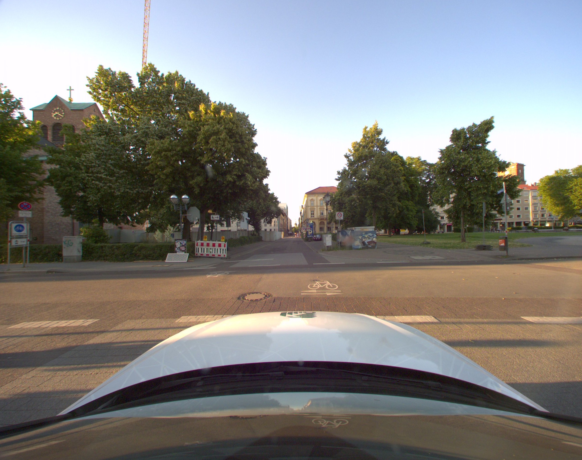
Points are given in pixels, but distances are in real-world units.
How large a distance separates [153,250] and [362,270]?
11819 mm

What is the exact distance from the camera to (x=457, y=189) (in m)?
16.6

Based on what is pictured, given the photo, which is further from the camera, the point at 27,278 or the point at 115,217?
the point at 115,217

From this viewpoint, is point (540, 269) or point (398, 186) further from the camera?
point (398, 186)

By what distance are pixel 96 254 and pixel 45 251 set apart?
2.92 metres

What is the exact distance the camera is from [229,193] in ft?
53.0

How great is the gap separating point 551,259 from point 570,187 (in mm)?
92477

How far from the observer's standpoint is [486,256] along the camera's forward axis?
37.7ft

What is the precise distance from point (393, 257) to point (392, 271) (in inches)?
175

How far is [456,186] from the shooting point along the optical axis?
1727 cm

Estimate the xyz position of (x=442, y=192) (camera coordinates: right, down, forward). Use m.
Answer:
(11.79, -2.85, 17.45)

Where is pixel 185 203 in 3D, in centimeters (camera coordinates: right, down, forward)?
(-777, -175, 1541)

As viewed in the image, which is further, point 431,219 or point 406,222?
point 431,219

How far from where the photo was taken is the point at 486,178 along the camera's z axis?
15.4 meters

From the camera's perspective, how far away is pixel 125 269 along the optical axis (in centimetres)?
1033

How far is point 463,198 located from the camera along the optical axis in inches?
673

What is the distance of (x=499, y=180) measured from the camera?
14.9m

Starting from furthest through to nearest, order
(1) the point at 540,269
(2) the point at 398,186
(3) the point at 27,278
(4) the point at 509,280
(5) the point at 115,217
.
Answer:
1. (5) the point at 115,217
2. (2) the point at 398,186
3. (3) the point at 27,278
4. (1) the point at 540,269
5. (4) the point at 509,280

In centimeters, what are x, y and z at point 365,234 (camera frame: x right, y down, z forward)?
(546, 47, 1696)

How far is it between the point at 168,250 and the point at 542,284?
15.5 metres

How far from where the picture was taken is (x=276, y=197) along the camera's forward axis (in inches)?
1732

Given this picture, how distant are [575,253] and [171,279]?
19.4 metres

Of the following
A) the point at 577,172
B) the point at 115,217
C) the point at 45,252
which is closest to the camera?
the point at 45,252
